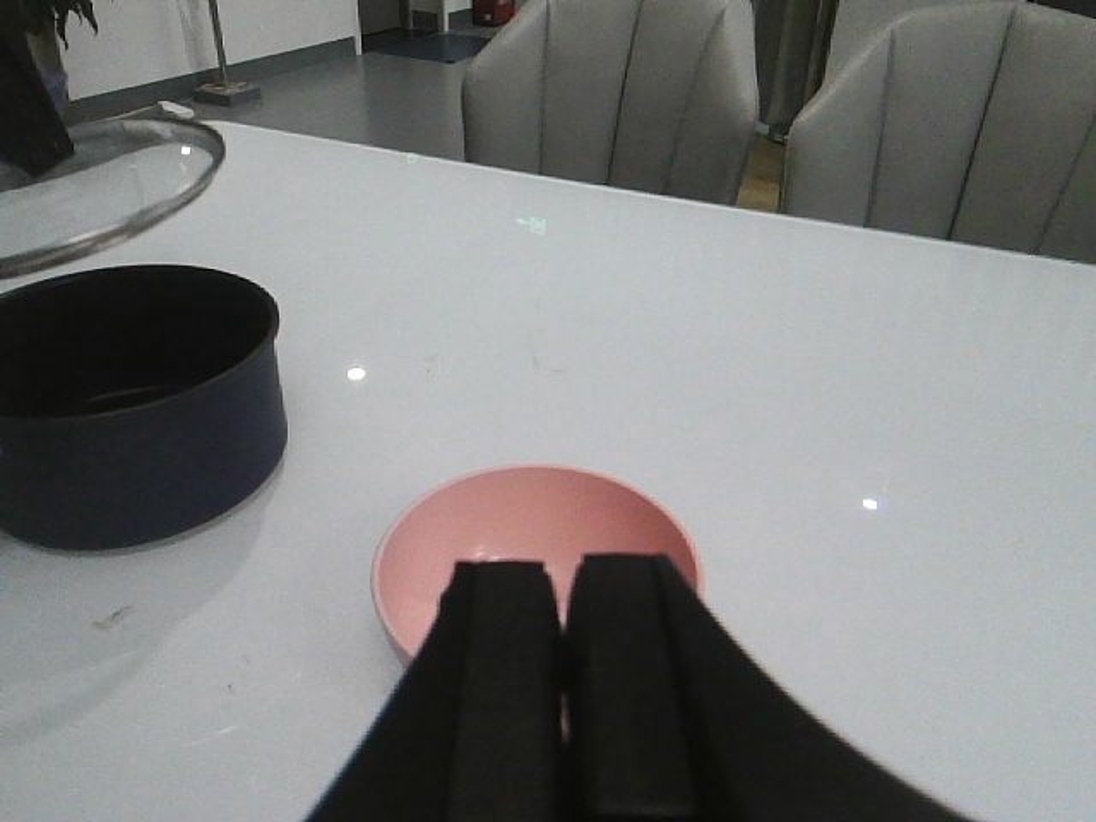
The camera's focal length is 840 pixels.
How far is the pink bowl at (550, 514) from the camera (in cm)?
37.1
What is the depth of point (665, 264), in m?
0.755
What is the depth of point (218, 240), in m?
0.774
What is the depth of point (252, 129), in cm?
108.0
